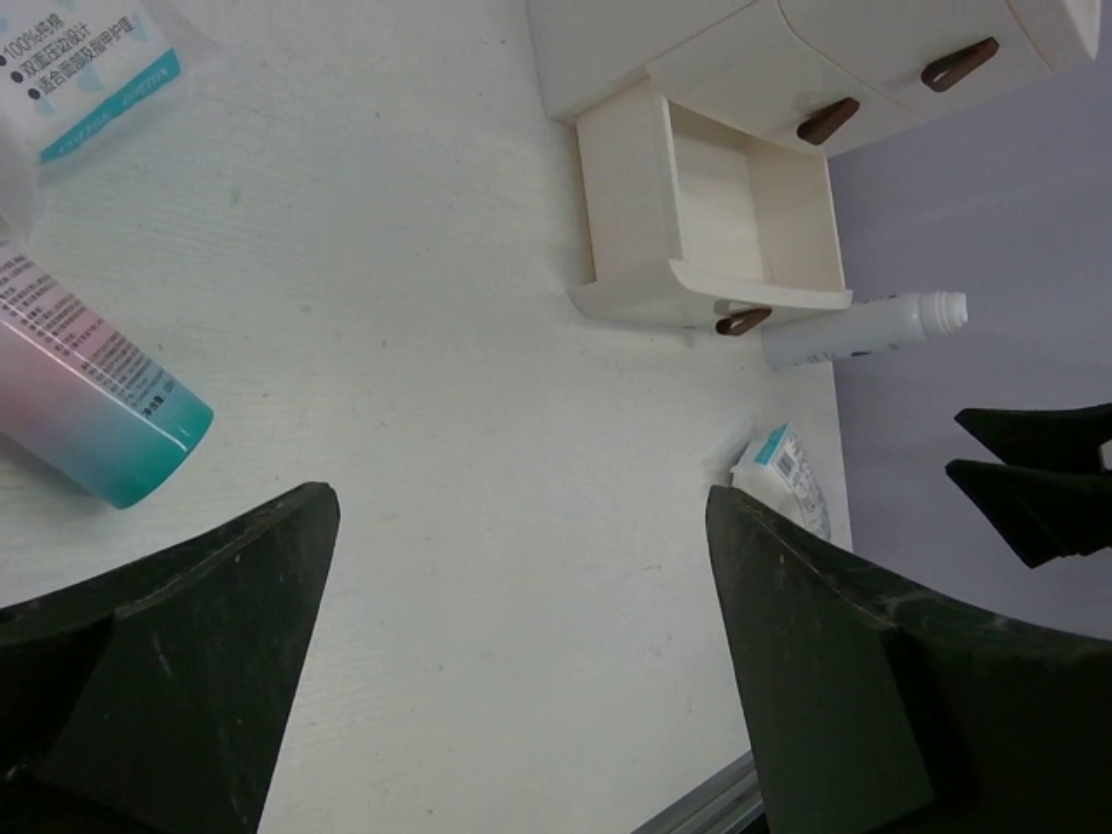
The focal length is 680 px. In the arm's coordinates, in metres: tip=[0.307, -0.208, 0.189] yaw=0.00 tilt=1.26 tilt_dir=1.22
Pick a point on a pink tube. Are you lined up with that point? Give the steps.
Pink tube: at (87, 409)
Where the gripper would land if lowered straight down: (212, 532)
Gap right in the image: about -0.056 m
Gap up in the image: about 0.032 m
Image right, in the arm's axes = (cos(yaw), sin(yaw)) = (cos(0.00), sin(0.00)) = (1.000, 0.000)
Image up, in the arm's axes = (-sin(yaw), cos(yaw)) = (0.000, 1.000)
Move = gap right * image right + gap up * image up = -0.056 * (1.000, 0.000) + 0.032 * (0.000, 1.000) = (-0.056, 0.032) m
Target = tip + move = (0.307, -0.208) + (-0.056, 0.032) = (0.251, -0.176) m
Length of the move = sqrt((-0.056)^2 + 0.032^2) = 0.064 m
Lined up (within 0.02 m)? 0.064 >= 0.02, so no
